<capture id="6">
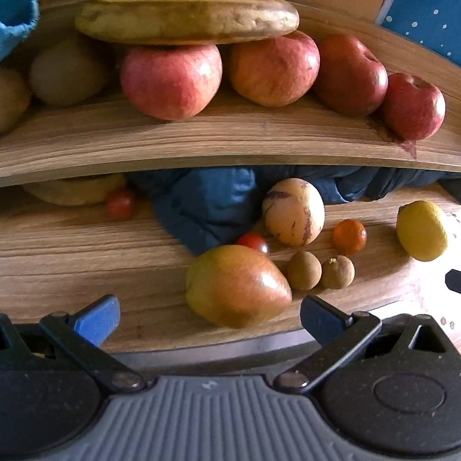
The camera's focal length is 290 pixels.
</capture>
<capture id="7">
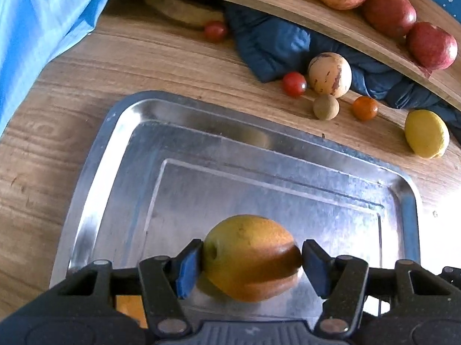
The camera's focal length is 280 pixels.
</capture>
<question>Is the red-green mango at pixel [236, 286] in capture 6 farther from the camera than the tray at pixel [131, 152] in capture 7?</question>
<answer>No.</answer>
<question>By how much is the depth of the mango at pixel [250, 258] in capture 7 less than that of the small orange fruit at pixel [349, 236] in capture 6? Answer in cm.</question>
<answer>8.8 cm.</answer>
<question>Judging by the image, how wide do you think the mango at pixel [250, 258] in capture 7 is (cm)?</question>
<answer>About 5.1 cm.</answer>
